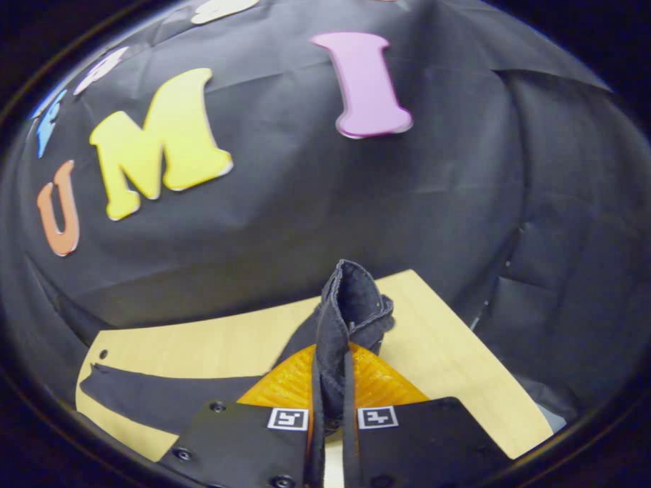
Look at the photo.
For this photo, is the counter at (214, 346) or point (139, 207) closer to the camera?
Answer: point (139, 207)
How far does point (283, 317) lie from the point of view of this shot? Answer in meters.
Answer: 0.486
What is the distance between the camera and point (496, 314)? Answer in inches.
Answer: 26.2
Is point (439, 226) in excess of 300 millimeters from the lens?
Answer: Yes
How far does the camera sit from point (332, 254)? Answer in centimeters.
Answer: 50.5
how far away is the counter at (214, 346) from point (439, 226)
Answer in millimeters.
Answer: 628
